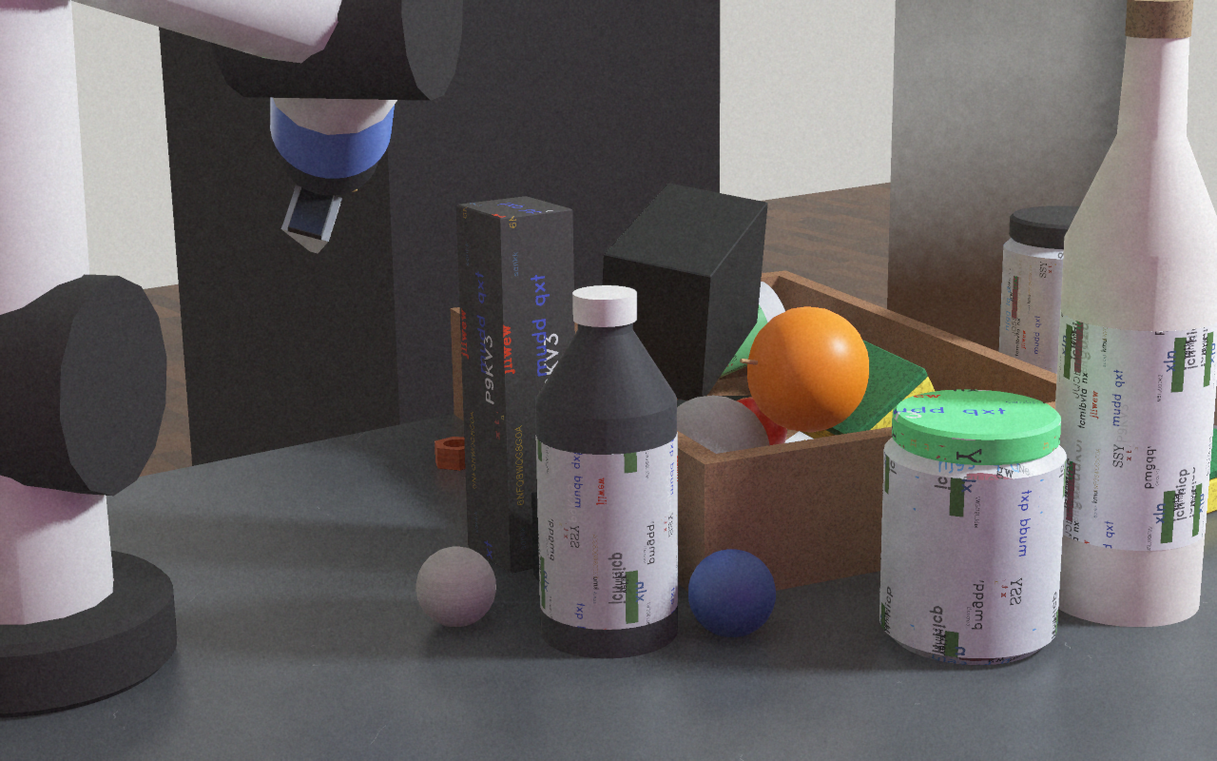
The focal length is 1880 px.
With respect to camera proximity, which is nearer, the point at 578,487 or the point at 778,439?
the point at 578,487

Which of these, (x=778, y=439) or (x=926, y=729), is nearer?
(x=926, y=729)

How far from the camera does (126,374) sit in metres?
0.862

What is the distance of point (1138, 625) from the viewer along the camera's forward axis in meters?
0.925

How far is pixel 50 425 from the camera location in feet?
2.656

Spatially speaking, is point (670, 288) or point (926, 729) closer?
point (926, 729)

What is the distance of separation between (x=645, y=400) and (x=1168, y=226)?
257mm

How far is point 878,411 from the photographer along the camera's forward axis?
106.7 cm

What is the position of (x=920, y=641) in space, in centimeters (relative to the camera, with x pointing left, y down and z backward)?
(-14.7, 12.3, -88.7)

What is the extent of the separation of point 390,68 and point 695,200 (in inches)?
11.29

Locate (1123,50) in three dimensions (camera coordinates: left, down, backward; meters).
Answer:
(-0.768, -0.492, -2.805)

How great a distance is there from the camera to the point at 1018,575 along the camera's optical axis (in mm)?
869

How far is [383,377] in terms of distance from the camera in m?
2.237

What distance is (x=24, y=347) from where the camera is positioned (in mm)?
812

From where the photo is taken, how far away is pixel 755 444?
3.486 ft

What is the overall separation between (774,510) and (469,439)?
17.4cm

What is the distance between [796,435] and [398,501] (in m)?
0.271
